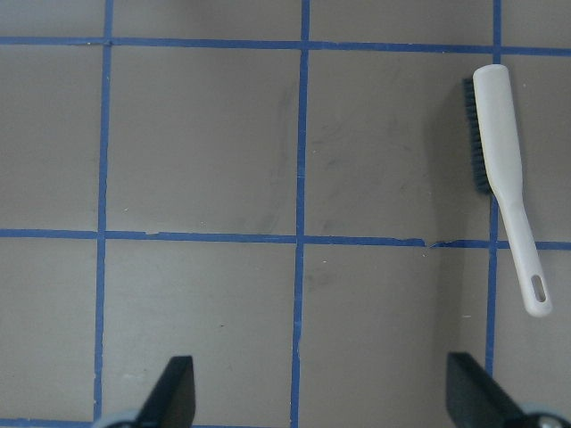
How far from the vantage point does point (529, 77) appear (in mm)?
503

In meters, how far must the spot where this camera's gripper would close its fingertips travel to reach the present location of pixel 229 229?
0.36

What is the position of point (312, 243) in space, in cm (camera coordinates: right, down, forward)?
(2.7, 4.0, 50.8)

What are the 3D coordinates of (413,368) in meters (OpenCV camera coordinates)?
(0.152, 0.195, 0.510)

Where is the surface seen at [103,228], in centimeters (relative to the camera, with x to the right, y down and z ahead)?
(-23.1, 2.1, 50.9)

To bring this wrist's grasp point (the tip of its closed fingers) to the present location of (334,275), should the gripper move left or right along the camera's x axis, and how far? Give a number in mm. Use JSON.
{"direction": "right", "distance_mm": 43}

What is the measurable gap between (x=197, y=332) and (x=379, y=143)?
32.4 centimetres

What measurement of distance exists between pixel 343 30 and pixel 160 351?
45.5 centimetres

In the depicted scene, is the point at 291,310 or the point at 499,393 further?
the point at 291,310

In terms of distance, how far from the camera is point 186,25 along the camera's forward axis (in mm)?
504

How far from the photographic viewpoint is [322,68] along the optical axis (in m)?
0.50

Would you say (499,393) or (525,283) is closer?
(499,393)

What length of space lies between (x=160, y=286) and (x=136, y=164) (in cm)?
15.3

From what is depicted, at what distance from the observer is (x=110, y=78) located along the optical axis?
0.51m

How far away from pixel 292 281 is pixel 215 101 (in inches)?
9.48

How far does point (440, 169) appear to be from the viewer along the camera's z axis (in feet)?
1.66

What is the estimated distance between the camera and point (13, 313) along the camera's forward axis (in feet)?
1.68

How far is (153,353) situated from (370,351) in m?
0.27

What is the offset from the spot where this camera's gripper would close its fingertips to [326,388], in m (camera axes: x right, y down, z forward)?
(0.034, 0.159, 0.351)

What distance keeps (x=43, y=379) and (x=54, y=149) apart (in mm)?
287

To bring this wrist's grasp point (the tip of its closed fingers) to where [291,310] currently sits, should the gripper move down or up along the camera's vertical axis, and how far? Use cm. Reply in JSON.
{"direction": "down", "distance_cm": 6.3}

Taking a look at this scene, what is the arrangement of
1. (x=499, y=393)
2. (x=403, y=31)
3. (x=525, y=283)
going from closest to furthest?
(x=499, y=393), (x=525, y=283), (x=403, y=31)

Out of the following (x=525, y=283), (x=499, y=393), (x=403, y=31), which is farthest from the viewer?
(x=403, y=31)

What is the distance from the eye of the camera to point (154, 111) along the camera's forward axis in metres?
0.51

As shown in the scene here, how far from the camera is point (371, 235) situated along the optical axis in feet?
1.67

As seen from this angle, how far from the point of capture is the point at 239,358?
511 millimetres
